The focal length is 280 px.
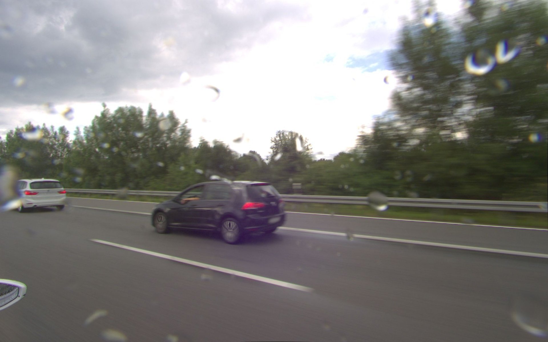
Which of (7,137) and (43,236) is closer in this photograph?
(43,236)

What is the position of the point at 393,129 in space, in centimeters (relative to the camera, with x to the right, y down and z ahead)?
(606, -231, 1426)

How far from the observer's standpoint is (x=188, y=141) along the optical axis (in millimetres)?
30214

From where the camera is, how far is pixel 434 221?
10.4 meters

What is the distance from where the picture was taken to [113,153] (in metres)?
27.4

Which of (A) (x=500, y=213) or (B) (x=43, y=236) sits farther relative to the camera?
(A) (x=500, y=213)

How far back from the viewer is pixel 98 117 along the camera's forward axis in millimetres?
33347

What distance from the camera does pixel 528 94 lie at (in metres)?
9.98

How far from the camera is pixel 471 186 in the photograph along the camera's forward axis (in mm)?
10804

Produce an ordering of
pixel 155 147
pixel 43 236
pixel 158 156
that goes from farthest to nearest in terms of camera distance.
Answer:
1. pixel 158 156
2. pixel 155 147
3. pixel 43 236

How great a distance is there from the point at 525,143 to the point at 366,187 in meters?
6.08

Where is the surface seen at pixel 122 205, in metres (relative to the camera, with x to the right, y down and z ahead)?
(-8.88, 1.66, 16.40)

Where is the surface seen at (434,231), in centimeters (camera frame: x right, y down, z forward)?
(453, 152, 794)

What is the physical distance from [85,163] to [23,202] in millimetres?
20461

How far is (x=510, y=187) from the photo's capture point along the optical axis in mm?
10655

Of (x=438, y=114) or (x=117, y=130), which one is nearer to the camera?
(x=438, y=114)

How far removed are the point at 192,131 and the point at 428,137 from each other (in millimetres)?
24538

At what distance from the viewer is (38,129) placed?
141ft

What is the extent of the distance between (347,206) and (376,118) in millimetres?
6739

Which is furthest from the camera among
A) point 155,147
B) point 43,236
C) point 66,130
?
point 66,130

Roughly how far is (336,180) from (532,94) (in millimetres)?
8072

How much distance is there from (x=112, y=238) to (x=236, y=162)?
14929 mm

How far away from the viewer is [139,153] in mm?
30449
